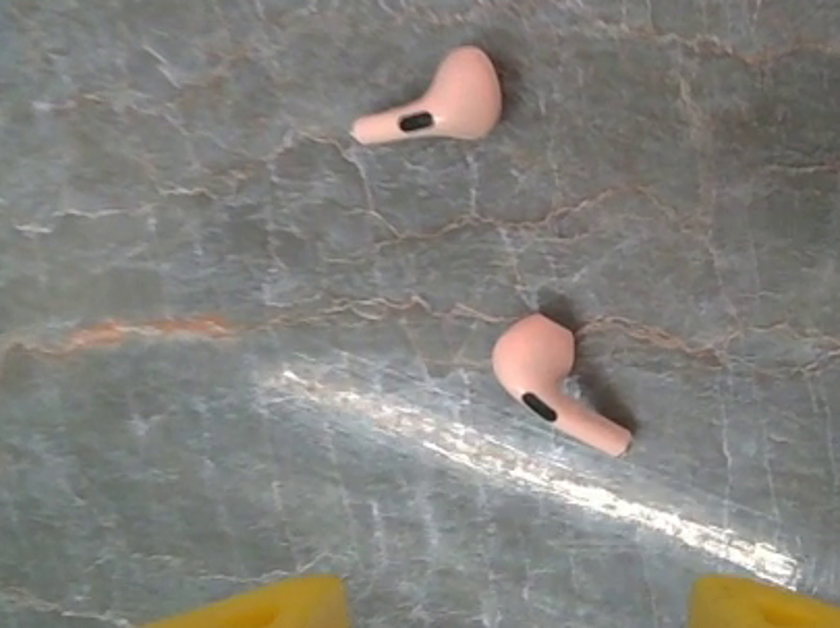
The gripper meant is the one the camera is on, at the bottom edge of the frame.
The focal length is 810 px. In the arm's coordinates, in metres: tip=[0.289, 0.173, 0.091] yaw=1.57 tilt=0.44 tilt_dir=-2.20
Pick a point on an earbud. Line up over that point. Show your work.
Earbud: at (536, 353)
Going straight down, the gripper lands at: (647, 415)
Offset right in the picture ≈ -0.019 m
Offset up in the picture ≈ 0.014 m
Picture right, in the arm's axes = (cos(yaw), sin(yaw)) = (cos(1.57), sin(1.57)) = (0.001, 1.000)
Picture up, in the arm's axes = (-sin(yaw), cos(yaw)) = (-1.000, 0.001)
Move = offset right · picture right + offset up · picture up = -0.019 · (0.001, 1.000) + 0.014 · (-1.000, 0.001) = (-0.014, -0.019) m
Target = tip + move = (0.289, 0.173) + (-0.014, -0.019) = (0.275, 0.154) m
Length of the move = √((-0.014)² + (-0.019)²) = 0.024 m
Lined up to begin with (within 0.02 m)? 0.024 ≥ 0.02, so no
